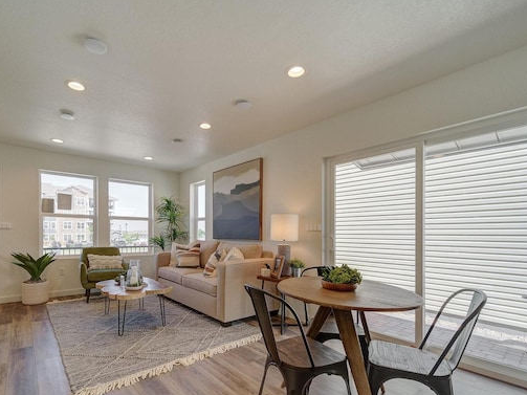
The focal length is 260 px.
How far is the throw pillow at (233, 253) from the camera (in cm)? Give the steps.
Endpoints: (222, 261), (244, 259)
Real size ≈ 29.8 cm
Apparent size = √((244 - 222)² + (261 - 259)²) = 22 px
Distance = focal length × real size / apparent size = 260 × 29.8 / 22 = 352.2 cm
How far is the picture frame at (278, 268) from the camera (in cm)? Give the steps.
Endpoints: (280, 255), (275, 278)
Real size ≈ 28.5 cm
Apparent size = √((280 - 275)² + (278 - 255)²) = 24 px
Distance = focal length × real size / apparent size = 260 × 28.5 / 24 = 308.8 cm
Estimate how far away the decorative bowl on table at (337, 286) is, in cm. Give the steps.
Endpoints: (321, 284), (357, 287)
Real size ≈ 21.9 cm
Apparent size = √((357 - 321)² + (287 - 284)²) = 36 px
Distance = focal length × real size / apparent size = 260 × 21.9 / 36 = 158.2 cm
